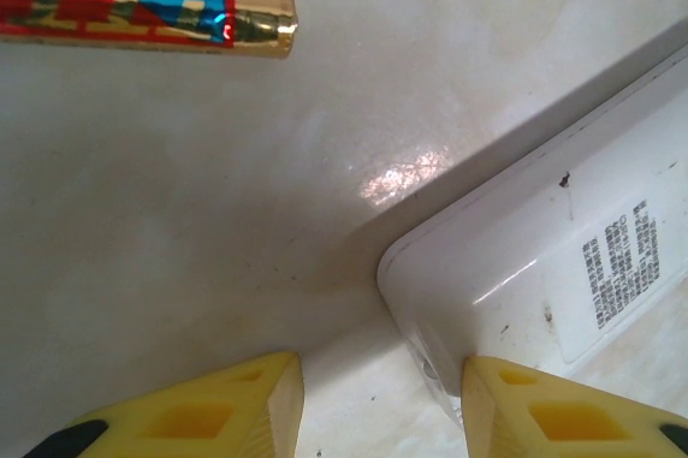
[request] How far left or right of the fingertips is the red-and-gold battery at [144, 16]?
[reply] Left by 0.028 m
